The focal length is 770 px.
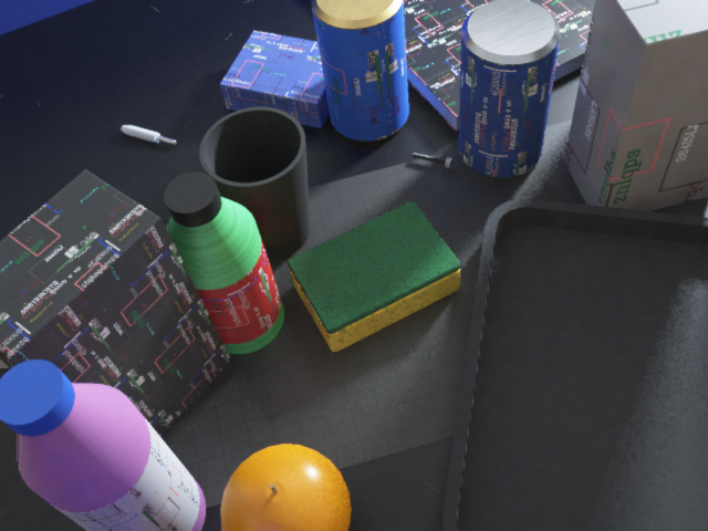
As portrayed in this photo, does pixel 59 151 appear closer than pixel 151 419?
No

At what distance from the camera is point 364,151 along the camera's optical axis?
632mm

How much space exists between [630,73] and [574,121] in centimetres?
10.5

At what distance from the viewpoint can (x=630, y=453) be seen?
0.469 metres

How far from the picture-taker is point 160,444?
16.12 inches

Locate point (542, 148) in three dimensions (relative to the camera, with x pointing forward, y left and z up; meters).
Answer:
(0.603, -0.148, 0.091)

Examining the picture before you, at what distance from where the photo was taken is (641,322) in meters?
0.517

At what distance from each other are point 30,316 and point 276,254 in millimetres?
225

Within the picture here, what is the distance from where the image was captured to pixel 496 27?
1.701ft

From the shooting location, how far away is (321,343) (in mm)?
536

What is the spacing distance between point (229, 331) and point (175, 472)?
11.2 cm

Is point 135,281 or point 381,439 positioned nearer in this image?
point 135,281

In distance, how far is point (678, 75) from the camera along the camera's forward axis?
45.7cm

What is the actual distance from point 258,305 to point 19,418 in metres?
0.198

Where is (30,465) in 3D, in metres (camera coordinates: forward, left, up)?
(0.352, 0.146, -0.090)

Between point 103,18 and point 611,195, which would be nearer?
point 611,195

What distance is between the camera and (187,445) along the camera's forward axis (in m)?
0.503
